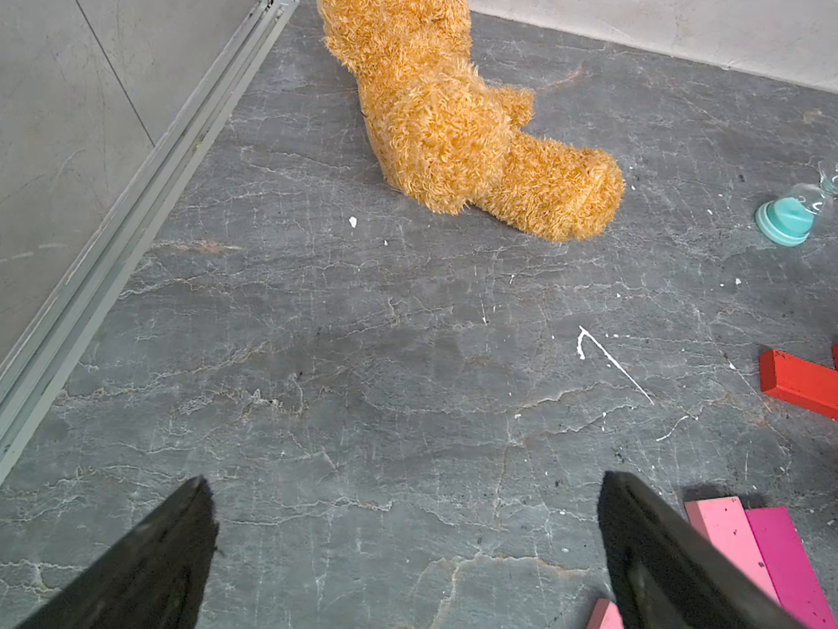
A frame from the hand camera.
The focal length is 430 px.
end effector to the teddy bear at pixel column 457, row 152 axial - 15.6 cm
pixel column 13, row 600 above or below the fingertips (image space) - below
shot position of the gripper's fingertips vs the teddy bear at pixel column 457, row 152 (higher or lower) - lower
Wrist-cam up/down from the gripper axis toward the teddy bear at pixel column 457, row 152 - up
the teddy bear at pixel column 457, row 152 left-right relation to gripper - right
